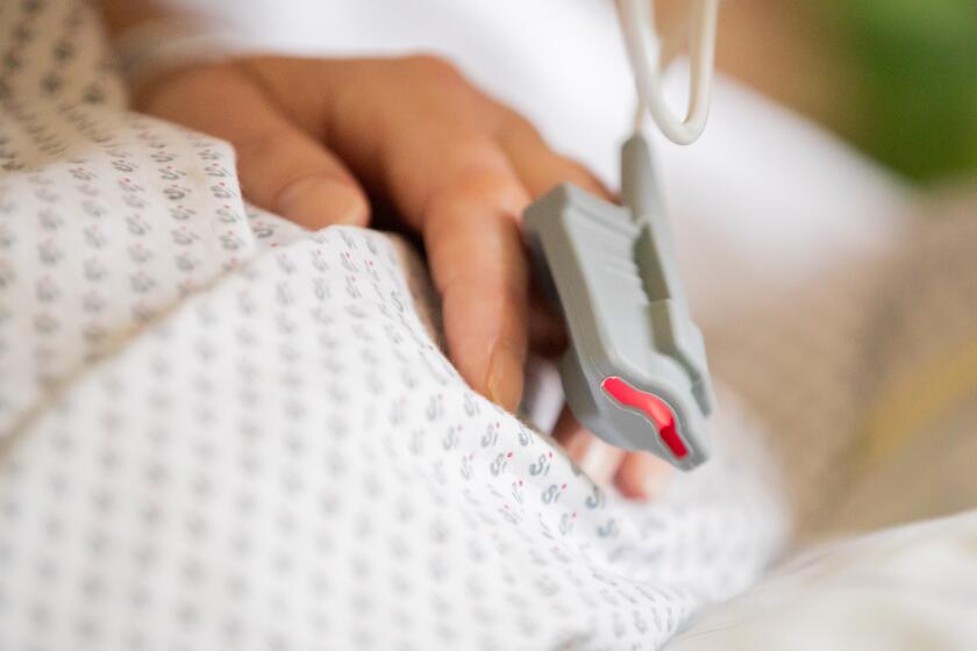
Question: Give the depth of the gray plastic sensor housing relative to the camera. Report lengths in centimeters.
Answer: 25.0 centimetres

Question: Give the depth of the surface at 428,133 relative to the camera. Report lengths in centimeters.
Answer: 29.3 centimetres

Question: Give the depth of the surface at 608,462 relative to the camera. Report lengths in centimeters.
Answer: 28.8 centimetres

Question: Give the depth of the surface at 298,491 relative to the camera. Report lengths in centimeters.
Answer: 21.4 centimetres

Question: Give the depth of the surface at 647,423 relative to the camera. Report lengths in centimeters.
Answer: 24.9 centimetres

